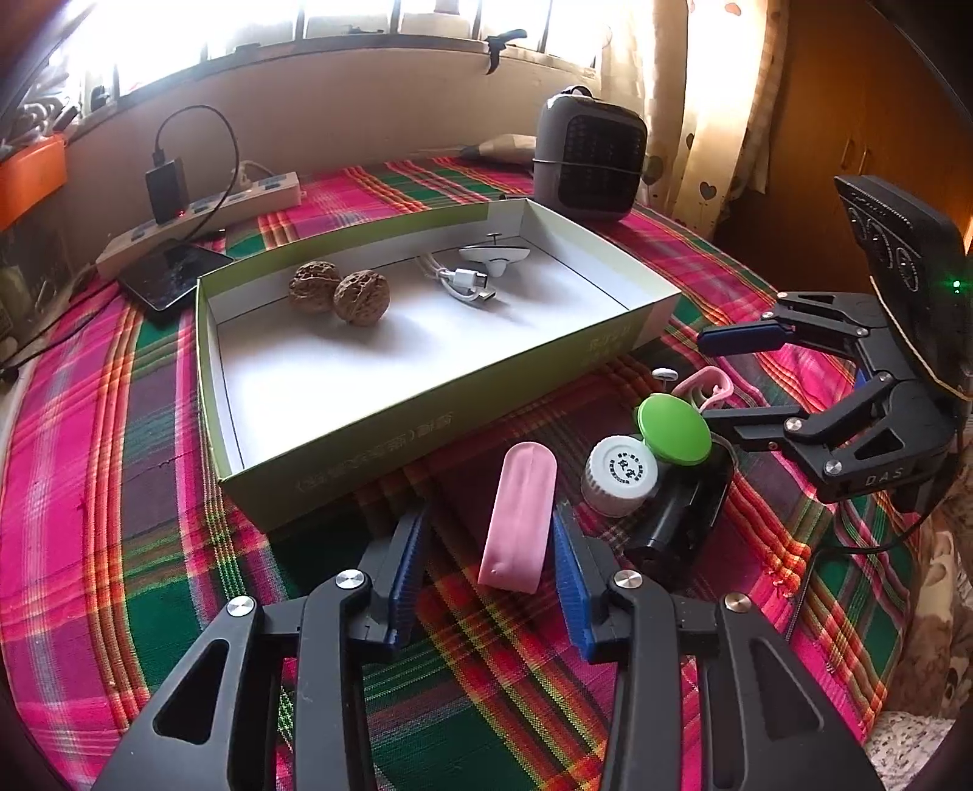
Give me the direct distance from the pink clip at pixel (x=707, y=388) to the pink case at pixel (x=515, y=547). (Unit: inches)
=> Approximately 5.5 inches.
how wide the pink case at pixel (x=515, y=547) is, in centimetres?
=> Roughly 1.8 centimetres.
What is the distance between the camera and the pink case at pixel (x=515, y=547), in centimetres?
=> The camera is 10.4 centimetres from the pink case at pixel (x=515, y=547).
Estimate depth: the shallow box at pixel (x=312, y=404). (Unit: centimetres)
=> Looks like 15.1 centimetres.
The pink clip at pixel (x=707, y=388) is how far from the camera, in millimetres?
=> About 176 millimetres from the camera.
